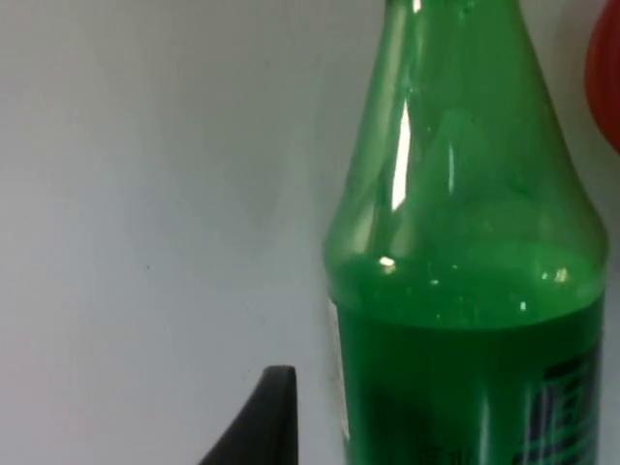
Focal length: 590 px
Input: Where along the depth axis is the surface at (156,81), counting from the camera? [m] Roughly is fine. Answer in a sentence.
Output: The estimated depth of the surface at (156,81) from the camera is 0.16 m.
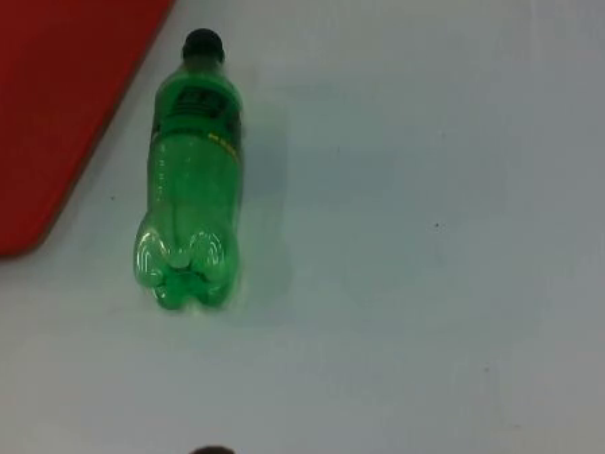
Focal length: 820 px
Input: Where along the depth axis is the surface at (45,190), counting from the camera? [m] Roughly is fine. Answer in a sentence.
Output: The estimated depth of the surface at (45,190) from the camera is 0.57 m.
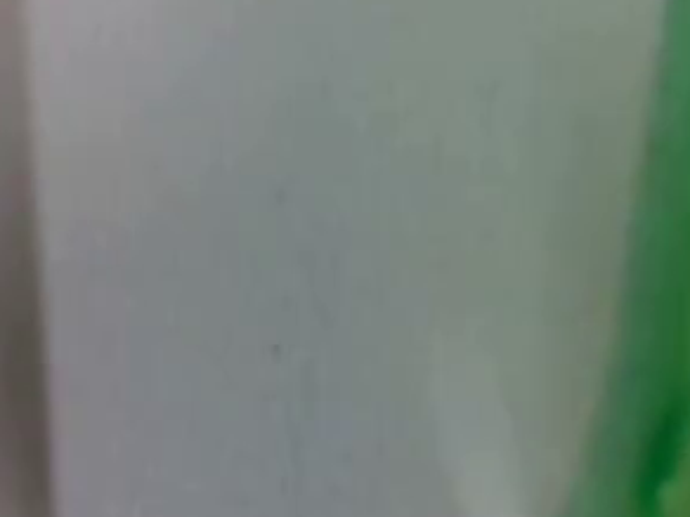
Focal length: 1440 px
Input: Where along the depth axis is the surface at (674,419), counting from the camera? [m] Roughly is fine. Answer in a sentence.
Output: The estimated depth of the surface at (674,419) from the camera is 0.10 m.
